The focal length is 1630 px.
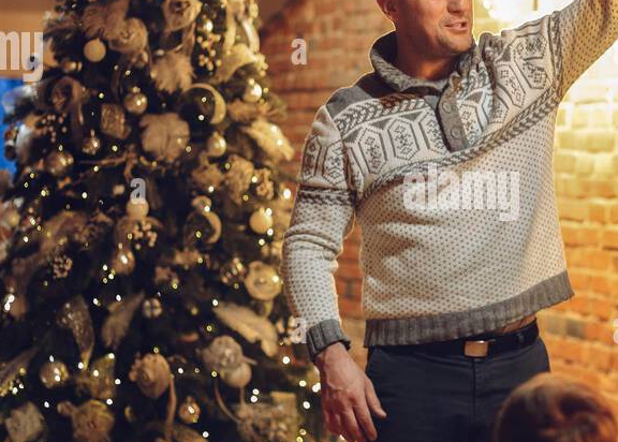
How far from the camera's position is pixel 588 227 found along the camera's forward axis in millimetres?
5865

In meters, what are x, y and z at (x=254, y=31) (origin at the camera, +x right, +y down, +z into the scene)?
(-0.16, -0.55, 4.80)

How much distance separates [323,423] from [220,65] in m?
1.08

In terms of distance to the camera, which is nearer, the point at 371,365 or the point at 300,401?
the point at 371,365

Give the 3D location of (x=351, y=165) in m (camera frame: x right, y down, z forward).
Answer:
(0.07, -0.10, 2.81)

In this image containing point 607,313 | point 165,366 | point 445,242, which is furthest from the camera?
point 607,313

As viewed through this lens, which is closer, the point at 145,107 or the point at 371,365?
the point at 371,365

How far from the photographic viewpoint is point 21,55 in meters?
10.7

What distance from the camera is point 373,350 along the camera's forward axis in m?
2.78

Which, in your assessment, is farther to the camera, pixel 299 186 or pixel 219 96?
pixel 219 96

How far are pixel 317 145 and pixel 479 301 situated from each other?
40 cm

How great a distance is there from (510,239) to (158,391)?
1.98 metres

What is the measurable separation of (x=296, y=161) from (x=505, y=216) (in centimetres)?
596

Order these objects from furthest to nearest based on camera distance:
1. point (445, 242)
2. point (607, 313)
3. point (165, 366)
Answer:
1. point (607, 313)
2. point (165, 366)
3. point (445, 242)

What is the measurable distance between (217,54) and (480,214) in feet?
6.82

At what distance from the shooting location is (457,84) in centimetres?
283

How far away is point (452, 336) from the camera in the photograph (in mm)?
2708

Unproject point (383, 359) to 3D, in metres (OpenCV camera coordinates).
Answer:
(0.13, 0.23, 2.74)

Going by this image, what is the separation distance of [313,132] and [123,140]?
1824 millimetres

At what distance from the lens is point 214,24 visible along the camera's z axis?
469cm

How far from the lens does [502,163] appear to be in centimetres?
279

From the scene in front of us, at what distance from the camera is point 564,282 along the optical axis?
2.82 meters

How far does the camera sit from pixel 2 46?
34.9 ft
